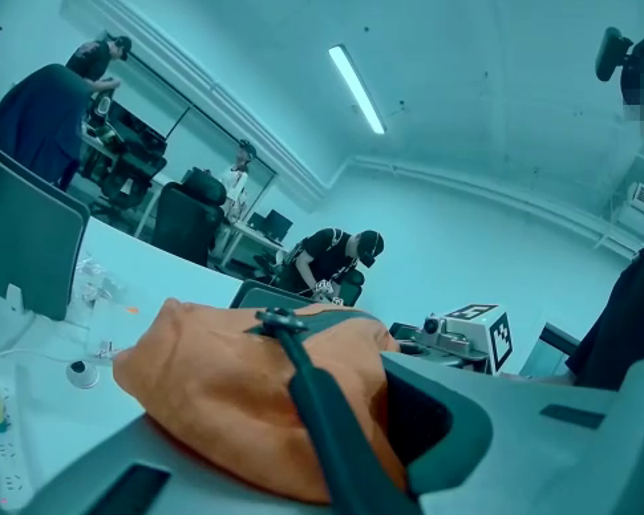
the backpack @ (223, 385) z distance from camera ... 0.06 metres.
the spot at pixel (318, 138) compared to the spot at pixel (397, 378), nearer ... The spot at pixel (397, 378).
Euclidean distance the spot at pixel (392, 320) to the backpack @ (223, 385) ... 2.38 metres.
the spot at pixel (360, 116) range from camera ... 2.50 metres.
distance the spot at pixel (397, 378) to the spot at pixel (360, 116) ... 3.25 metres.
